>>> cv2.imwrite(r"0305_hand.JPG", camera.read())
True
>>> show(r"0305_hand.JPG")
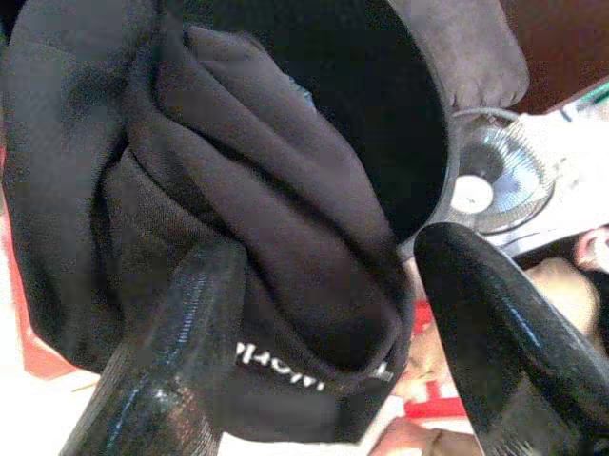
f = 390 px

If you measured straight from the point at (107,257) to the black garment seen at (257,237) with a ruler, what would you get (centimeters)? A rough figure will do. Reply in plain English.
Straight-line distance, the point at (107,257) to the black garment seen at (257,237): 6 centimetres.
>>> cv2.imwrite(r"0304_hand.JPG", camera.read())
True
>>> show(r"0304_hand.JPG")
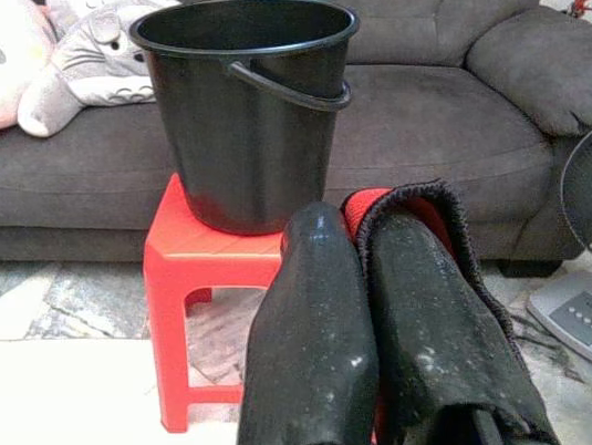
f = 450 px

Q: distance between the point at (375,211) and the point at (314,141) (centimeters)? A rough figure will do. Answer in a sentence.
A string stretched from the point at (375,211) to the point at (314,141) would measure 51 centimetres.
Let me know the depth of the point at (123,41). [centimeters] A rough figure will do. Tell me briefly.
The depth at the point at (123,41) is 90 centimetres.
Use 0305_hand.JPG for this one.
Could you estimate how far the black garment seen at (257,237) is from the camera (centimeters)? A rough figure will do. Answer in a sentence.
The depth at the black garment seen at (257,237) is 10 centimetres.
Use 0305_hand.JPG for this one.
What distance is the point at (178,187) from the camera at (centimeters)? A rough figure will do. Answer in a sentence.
From the lens, the point at (178,187) is about 11 centimetres away.
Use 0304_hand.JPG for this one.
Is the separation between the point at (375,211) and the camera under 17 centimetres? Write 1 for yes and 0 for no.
1
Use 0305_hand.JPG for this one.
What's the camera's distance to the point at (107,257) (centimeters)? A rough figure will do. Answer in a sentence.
The point at (107,257) appears at a camera distance of 13 centimetres.
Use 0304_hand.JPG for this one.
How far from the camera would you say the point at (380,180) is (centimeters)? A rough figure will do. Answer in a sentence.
The point at (380,180) appears at a camera distance of 91 centimetres.
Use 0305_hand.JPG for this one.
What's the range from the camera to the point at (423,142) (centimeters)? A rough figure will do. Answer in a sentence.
In camera coordinates, the point at (423,142) has a depth of 33 centimetres.
